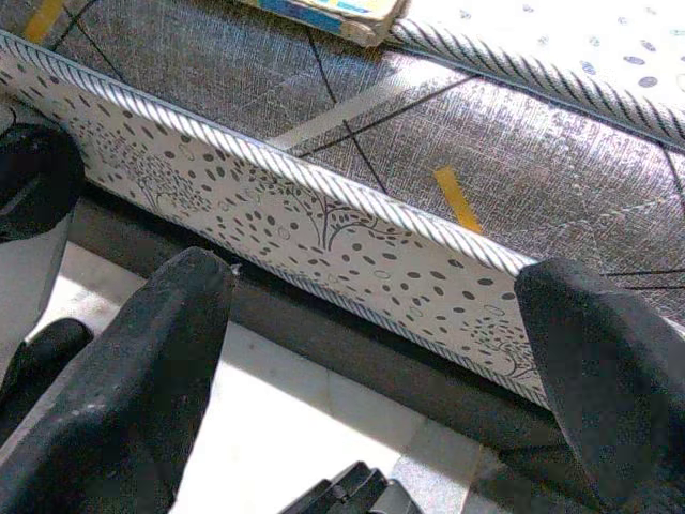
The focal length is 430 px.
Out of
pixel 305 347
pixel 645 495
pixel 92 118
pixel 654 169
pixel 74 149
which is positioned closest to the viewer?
pixel 645 495

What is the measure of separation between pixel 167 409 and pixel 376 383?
45.1cm

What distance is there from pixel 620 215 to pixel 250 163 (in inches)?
6.10

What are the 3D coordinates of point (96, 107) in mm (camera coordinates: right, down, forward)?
(-137, -82, 242)

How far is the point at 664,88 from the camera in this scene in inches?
5.96

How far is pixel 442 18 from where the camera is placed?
0.528ft

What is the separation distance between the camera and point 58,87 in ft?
0.802

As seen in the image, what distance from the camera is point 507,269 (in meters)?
0.183

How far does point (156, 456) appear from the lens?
64mm

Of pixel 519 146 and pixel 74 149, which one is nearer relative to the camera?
pixel 519 146

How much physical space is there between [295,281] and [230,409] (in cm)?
28.8

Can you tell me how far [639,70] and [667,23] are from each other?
3.2 cm

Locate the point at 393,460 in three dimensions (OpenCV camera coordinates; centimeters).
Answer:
(5.9, 24.2, 51.6)

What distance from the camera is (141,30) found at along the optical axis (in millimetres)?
198

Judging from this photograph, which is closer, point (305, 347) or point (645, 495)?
point (645, 495)

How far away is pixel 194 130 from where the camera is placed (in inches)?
8.30

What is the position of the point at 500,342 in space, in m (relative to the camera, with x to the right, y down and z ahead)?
(0.086, 0.048, 0.241)

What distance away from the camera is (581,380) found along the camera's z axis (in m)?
0.077

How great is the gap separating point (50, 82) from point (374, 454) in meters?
0.474

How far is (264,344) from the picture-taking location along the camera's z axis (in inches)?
22.53

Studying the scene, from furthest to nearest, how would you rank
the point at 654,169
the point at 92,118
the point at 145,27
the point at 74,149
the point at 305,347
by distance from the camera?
1. the point at 305,347
2. the point at 74,149
3. the point at 92,118
4. the point at 145,27
5. the point at 654,169

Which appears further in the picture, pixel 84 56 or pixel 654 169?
pixel 84 56
